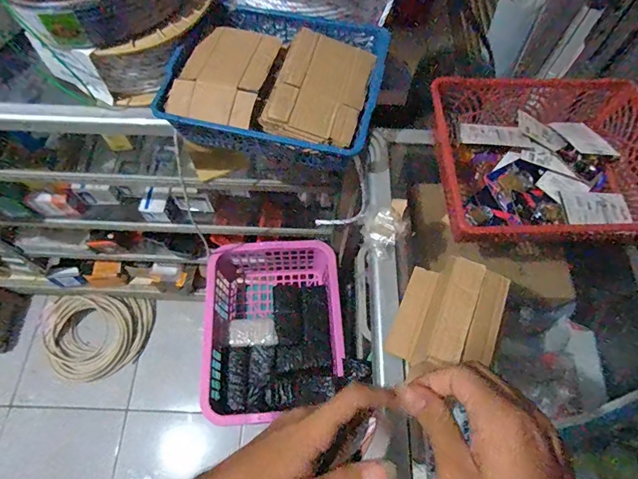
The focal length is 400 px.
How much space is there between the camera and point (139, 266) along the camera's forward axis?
4.227 feet

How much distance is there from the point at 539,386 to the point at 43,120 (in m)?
0.87

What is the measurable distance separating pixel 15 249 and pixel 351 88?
116.9cm

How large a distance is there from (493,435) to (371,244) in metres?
0.30

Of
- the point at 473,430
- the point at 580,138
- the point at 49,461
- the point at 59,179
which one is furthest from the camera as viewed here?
the point at 49,461

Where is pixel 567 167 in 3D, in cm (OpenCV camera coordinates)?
(33.5, -9.7, 53.3)

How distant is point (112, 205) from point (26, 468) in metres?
0.94

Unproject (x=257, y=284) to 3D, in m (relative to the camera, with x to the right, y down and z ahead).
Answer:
(-0.165, 0.121, 1.074)

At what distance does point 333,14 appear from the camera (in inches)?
23.54

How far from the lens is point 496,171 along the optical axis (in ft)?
1.80

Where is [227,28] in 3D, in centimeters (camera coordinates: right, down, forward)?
(-13.7, -31.3, 58.9)

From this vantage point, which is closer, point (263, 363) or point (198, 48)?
point (198, 48)

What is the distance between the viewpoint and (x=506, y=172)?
552mm

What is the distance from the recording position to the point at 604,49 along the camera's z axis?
0.86m

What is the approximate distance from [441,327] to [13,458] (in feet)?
5.02

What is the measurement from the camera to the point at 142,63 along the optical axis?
58.4 centimetres

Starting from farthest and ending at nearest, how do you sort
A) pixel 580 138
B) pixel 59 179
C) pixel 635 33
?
1. pixel 59 179
2. pixel 635 33
3. pixel 580 138

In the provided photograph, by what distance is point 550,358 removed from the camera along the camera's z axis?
0.62m

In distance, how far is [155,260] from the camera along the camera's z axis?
1276mm

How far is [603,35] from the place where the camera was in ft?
2.79

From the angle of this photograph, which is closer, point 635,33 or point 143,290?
point 635,33

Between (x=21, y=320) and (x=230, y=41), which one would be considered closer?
(x=230, y=41)

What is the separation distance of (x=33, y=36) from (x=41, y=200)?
1.760 ft
